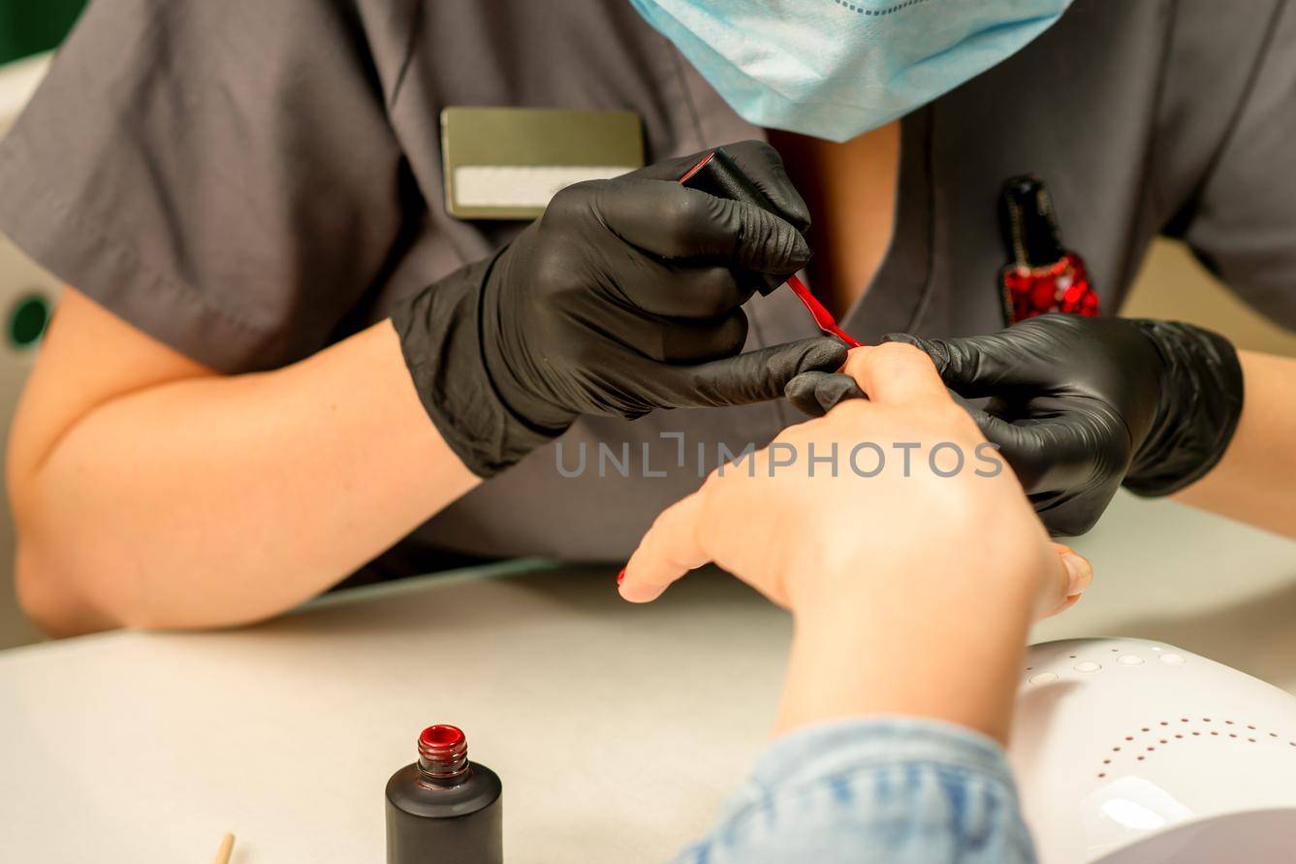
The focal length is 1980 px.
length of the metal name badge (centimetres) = 7.3
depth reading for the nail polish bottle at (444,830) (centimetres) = 56.1
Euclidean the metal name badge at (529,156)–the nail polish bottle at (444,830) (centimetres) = 26.7
